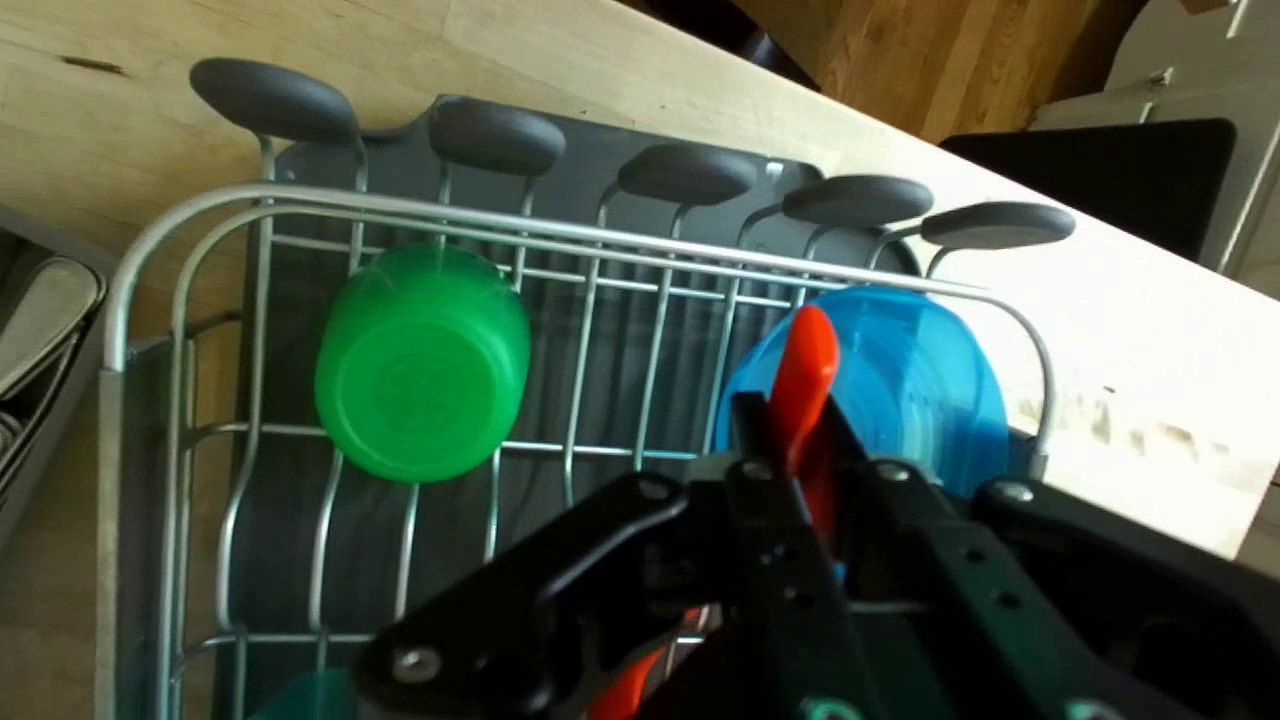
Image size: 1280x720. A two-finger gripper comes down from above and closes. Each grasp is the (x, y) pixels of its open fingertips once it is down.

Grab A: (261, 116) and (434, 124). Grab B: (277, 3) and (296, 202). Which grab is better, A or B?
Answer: B

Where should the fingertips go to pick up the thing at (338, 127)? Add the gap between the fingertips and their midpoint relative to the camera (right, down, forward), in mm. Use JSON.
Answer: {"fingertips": [[280, 173], [295, 42]], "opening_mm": 37, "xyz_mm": [-103, -73, 211]}

